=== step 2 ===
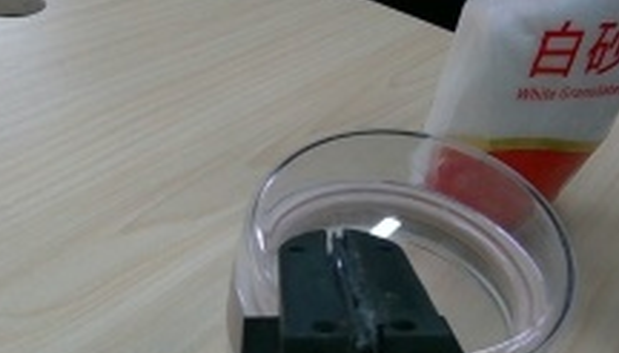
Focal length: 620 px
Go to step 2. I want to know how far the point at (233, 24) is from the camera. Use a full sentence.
The point at (233, 24) lies at roughly 49.5cm from the camera.

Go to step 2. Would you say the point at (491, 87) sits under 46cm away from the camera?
yes

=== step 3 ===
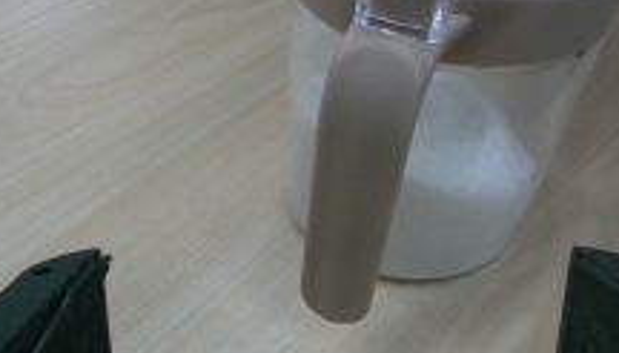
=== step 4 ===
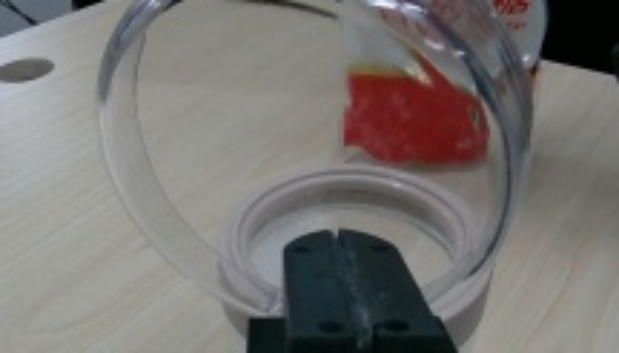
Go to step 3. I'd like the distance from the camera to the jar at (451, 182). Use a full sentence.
The camera is separated from the jar at (451, 182) by 16.1cm.

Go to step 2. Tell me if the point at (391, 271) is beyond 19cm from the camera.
no

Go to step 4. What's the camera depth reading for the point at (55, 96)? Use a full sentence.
The point at (55, 96) has a depth from the camera of 46.9cm.

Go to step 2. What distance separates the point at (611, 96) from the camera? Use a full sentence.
Seen from the camera, the point at (611, 96) lies at a depth of 26.7cm.

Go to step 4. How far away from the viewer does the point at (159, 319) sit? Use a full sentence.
Looking through the camera, the point at (159, 319) is about 27.7cm away.

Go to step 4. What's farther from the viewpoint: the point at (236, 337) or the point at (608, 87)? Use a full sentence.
Between the point at (608, 87) and the point at (236, 337), the one that lies farther from the camera is the point at (608, 87).

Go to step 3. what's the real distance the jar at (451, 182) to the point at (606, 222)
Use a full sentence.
The straight-line distance between the jar at (451, 182) and the point at (606, 222) is 8.2cm.

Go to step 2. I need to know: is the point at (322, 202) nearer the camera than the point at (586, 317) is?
yes

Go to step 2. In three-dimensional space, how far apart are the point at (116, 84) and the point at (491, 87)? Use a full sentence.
Between the point at (116, 84) and the point at (491, 87), the distance is 24.0cm.

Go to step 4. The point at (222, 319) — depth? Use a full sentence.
Seen from the camera, the point at (222, 319) lies at a depth of 27.7cm.

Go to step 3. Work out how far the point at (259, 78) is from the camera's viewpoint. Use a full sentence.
The estimated depth of the point at (259, 78) from the camera is 26.3cm.

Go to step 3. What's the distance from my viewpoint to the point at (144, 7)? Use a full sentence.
The camera sees the point at (144, 7) at a depth of 30.2cm.

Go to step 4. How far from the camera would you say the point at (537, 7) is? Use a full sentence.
The point at (537, 7) lies at roughly 33.7cm from the camera.

